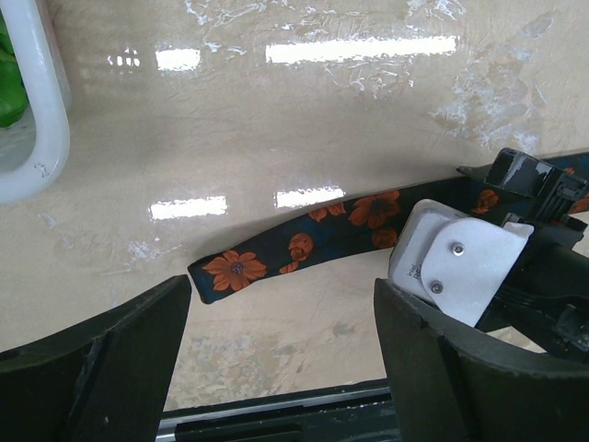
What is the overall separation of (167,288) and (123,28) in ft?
0.687

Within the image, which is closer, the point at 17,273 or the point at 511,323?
the point at 511,323

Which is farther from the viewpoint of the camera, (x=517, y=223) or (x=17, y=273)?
(x=17, y=273)

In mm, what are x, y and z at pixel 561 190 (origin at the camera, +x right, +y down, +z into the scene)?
(161, -21, 219)

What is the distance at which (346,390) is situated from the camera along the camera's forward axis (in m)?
0.381

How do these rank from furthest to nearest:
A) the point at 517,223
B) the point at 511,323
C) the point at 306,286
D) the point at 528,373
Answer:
the point at 306,286 → the point at 511,323 → the point at 517,223 → the point at 528,373

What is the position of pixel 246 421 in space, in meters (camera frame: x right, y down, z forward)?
(-0.057, 0.207, 0.374)

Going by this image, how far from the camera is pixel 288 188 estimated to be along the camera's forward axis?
296mm

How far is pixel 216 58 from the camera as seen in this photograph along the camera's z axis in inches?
10.06

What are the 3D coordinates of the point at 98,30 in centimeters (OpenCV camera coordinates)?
(-13.7, -13.1, 24.0)

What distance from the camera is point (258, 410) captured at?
374 millimetres

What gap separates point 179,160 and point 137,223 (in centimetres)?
6.3

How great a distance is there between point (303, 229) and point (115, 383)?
0.711 ft

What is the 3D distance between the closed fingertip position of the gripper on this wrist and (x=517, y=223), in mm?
134

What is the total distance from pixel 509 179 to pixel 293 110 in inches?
6.21

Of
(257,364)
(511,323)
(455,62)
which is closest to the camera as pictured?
(511,323)

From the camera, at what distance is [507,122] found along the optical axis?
301mm

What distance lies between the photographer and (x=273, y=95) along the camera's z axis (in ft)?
0.884

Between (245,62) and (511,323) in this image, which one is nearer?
(511,323)

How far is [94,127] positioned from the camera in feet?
0.855

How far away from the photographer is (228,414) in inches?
14.63

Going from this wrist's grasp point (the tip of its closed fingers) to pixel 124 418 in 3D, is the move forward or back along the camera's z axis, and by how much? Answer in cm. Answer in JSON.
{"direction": "back", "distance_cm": 5.7}

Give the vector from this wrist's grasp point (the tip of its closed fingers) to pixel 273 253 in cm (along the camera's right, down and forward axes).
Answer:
(-1.3, -0.1, 13.9)

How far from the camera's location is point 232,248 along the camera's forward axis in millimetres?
285

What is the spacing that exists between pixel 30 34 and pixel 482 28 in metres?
0.291

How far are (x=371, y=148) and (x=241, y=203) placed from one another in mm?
115

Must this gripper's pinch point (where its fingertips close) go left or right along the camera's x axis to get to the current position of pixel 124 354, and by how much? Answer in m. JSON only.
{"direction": "left", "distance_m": 0.037}
